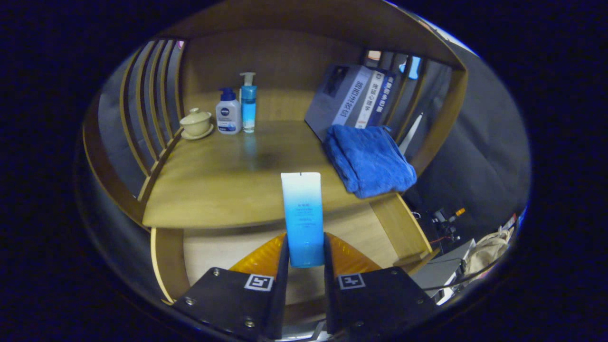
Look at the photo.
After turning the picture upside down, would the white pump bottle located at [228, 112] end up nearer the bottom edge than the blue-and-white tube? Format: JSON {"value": "yes"}
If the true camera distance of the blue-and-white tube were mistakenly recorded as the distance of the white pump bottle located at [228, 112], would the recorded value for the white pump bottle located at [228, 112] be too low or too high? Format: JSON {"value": "too low"}
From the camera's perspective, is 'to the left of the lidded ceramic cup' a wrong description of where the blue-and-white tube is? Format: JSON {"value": "yes"}
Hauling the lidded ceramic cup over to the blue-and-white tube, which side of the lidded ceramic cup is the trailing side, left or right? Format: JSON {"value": "left"}
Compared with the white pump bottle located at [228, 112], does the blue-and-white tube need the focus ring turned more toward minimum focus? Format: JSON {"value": "yes"}
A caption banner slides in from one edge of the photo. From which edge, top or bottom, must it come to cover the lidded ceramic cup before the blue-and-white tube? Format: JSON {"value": "top"}
